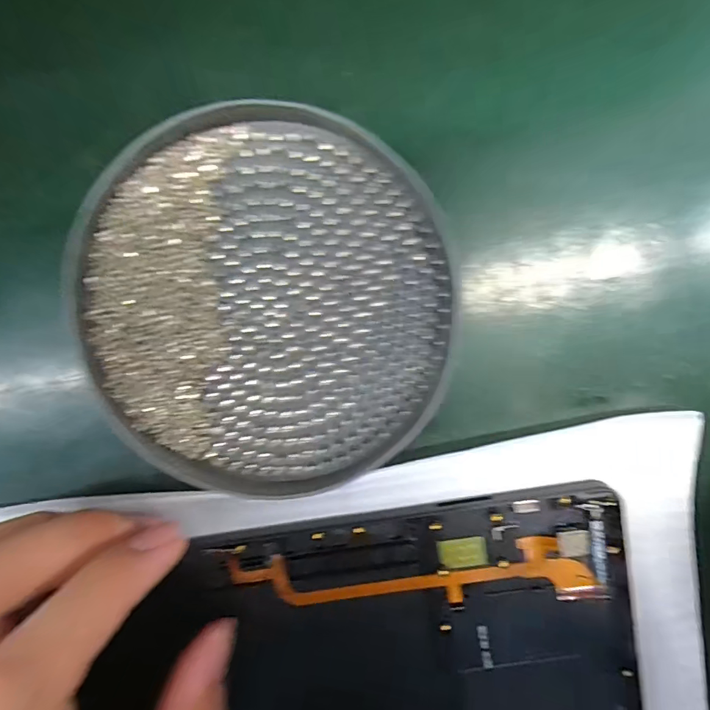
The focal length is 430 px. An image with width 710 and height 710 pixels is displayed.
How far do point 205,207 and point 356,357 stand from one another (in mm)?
65

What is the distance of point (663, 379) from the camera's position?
145 millimetres

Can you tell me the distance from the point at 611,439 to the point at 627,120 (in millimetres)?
748

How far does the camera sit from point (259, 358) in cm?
13.8

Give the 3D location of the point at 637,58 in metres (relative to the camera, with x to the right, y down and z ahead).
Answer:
(0.423, -0.444, 0.647)

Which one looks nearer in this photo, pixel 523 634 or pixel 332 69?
pixel 523 634

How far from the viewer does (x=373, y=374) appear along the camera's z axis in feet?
0.456

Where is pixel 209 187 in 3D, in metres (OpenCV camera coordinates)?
(-0.044, -0.051, 0.131)

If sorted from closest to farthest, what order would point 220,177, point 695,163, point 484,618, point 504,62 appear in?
1. point 220,177
2. point 484,618
3. point 695,163
4. point 504,62

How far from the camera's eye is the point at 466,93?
2.387 feet

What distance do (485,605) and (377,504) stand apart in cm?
5.4

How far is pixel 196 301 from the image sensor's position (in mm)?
134

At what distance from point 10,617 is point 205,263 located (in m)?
0.108

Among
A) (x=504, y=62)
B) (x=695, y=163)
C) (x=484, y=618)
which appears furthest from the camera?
(x=504, y=62)

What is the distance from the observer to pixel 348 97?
0.696 meters

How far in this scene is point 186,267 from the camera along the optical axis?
0.433ft

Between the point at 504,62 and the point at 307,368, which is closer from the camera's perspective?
the point at 307,368

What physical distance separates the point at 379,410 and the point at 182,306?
7.0cm

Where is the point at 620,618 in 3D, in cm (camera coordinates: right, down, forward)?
(9.2, 9.1, 15.0)

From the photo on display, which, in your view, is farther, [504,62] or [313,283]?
[504,62]

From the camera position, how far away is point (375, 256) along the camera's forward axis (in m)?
0.133

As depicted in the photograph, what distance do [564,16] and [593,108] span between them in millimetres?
141

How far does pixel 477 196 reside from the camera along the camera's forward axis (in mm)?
777
